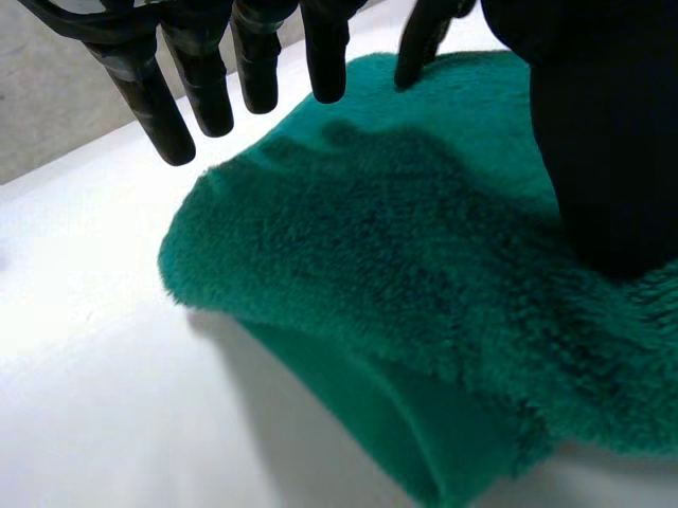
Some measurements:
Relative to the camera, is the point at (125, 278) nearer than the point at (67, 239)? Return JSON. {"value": true}
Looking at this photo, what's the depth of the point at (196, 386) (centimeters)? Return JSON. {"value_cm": 17.2}
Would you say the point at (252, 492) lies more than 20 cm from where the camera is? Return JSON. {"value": false}
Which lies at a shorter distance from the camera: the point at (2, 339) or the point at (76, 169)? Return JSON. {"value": "point at (2, 339)"}
